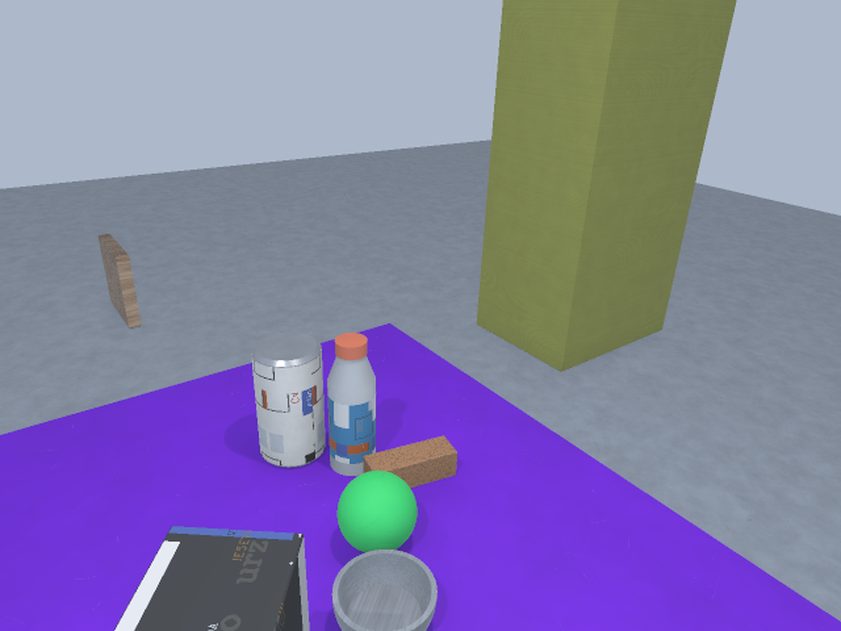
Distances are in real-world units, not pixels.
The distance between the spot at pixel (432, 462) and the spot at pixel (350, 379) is 11.5 cm.
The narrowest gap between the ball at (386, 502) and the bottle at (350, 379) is 5.5 cm.
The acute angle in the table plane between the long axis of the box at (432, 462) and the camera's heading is 64°.
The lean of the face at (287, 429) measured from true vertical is 0°.
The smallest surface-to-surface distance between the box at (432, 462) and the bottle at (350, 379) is 0.8 cm.
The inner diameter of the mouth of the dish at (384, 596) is 6.8 cm.
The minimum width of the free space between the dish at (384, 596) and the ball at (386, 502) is 0.8 cm.
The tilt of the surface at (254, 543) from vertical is 90°.
